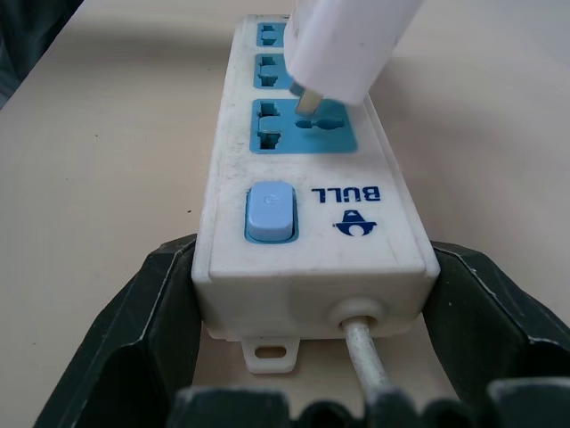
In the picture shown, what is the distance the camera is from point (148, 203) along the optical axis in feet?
0.450

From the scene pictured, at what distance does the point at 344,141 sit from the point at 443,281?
4.9 cm

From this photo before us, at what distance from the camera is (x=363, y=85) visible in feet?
0.288

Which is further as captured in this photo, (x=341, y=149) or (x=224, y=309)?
(x=341, y=149)

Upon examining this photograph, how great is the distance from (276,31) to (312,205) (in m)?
0.117

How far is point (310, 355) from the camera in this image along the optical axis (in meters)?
0.103

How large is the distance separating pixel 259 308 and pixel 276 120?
6.1 cm

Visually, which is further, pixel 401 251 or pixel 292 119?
pixel 292 119

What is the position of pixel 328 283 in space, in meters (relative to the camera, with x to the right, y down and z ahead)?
(0.010, 0.015, 0.077)

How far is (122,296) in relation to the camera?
0.215ft

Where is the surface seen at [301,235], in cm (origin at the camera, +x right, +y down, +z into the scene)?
(0.5, 0.5, 8.2)

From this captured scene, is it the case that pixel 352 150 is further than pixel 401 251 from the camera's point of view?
Yes

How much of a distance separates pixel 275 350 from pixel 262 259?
31 mm

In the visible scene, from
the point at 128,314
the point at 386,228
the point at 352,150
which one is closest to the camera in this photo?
the point at 128,314

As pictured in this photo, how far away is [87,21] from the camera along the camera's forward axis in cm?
25.4

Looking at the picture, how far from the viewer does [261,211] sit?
0.269 feet

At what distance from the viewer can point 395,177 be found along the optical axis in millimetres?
96

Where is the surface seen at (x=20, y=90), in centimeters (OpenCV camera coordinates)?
(-13.8, -6.6, 18.5)

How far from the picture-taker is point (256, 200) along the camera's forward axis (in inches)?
3.32

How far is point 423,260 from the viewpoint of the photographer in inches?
3.03

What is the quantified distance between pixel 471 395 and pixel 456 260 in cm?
2.7

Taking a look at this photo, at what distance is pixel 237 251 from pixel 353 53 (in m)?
0.051

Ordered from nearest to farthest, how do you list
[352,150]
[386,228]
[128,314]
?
[128,314] → [386,228] → [352,150]
